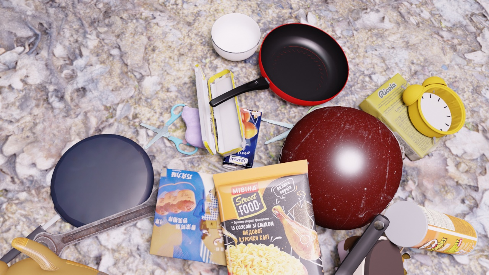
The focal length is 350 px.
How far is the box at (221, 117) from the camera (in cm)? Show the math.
Opposite edges: (215, 74), (225, 156)
Real size across the line of sight: about 17.2 cm
Size in the image = sqrt((225 - 215)^2 + (156 - 74)^2) = 83 px
Depth = focal length * real size / size in the image = 350 * 17.2 / 83 = 72.5 cm
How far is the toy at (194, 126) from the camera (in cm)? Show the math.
Opposite edges: (188, 106), (195, 147)
Real size across the line of sight: about 8.8 cm
Size in the image = sqrt((195 - 188)^2 + (147 - 106)^2) = 42 px
Depth = focal length * real size / size in the image = 350 * 8.8 / 42 = 73.3 cm
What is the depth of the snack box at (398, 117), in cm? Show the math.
Opposite edges: (376, 89), (434, 150)
Real size across the line of sight: about 19.0 cm
Size in the image = sqrt((434 - 376)^2 + (150 - 89)^2) = 84 px
Depth = focal length * real size / size in the image = 350 * 19.0 / 84 = 79.2 cm
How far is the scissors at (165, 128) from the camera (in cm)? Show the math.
Opposite edges: (144, 147), (197, 147)
Real size across the line of sight: about 11.6 cm
Size in the image = 197 - 144 = 53 px
Depth = focal length * real size / size in the image = 350 * 11.6 / 53 = 76.6 cm
